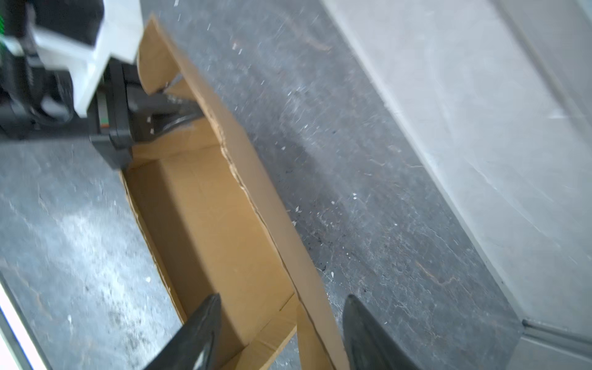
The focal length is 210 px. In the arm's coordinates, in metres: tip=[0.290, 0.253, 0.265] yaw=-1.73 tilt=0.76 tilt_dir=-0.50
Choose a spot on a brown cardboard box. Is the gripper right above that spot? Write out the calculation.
Brown cardboard box: at (225, 244)
Where the gripper would land: (233, 260)
Offset right in the picture ≈ -0.013 m
Offset up in the picture ≈ 0.021 m
Picture right, in the arm's axes = (cos(yaw), sin(yaw)) = (cos(-1.73), sin(-1.73)) = (-0.159, -0.987)
Picture up, in the arm's axes = (-sin(yaw), cos(yaw)) = (0.987, -0.159)
Move = offset right * picture right + offset up * picture up = -0.013 * (-0.159, -0.987) + 0.021 * (0.987, -0.159) = (0.023, 0.009) m
Goal = tip + move = (0.290, 0.253) + (0.023, 0.009) = (0.313, 0.262) m
Length of the move = sqrt(0.023^2 + 0.009^2) = 0.025 m
Lined up (within 0.02 m)? 0.025 >= 0.02, so no
